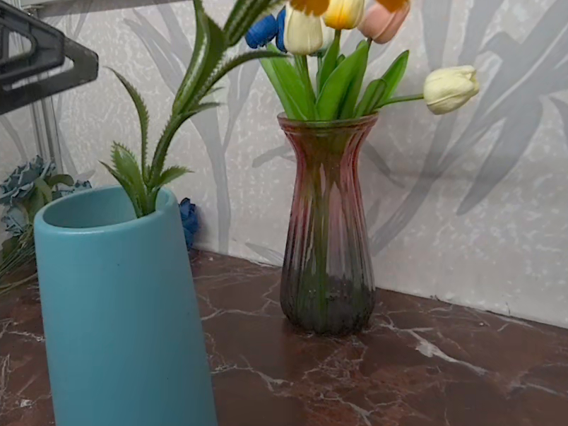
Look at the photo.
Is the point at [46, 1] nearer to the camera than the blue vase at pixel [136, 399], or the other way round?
the blue vase at pixel [136, 399]

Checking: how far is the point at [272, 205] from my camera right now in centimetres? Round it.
~72 centimeters

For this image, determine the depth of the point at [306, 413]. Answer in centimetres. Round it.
~42 centimeters

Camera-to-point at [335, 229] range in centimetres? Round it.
~50 centimeters

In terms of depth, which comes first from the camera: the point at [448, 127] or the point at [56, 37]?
the point at [56, 37]

